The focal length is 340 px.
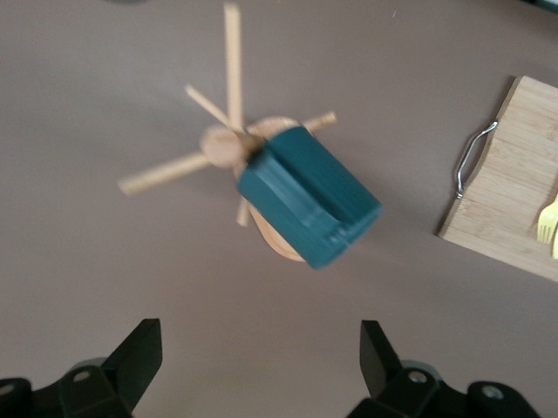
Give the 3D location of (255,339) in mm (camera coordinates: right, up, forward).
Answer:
(-44, -208, 555)

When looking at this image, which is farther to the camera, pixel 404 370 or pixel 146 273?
pixel 146 273

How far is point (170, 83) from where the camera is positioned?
0.48m

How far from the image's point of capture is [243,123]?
19.20 inches

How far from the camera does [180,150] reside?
1.648 feet

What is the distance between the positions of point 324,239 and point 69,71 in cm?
47.8

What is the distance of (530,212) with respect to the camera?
0.47m

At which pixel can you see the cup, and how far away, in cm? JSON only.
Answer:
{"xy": [310, 197], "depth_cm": 23.4}

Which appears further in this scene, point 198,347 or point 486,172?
point 198,347

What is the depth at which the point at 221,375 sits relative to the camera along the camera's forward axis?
572 millimetres

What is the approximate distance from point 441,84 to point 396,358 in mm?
452

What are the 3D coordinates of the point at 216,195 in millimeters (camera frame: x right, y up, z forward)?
(-99, 26, 512)

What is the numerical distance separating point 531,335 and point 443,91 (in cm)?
40.4

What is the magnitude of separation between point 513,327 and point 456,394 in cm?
53.7

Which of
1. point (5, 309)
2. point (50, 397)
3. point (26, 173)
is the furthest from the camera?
point (5, 309)

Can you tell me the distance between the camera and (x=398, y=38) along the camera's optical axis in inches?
17.91

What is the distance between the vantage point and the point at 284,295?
0.54 metres

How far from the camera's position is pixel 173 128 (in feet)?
1.63
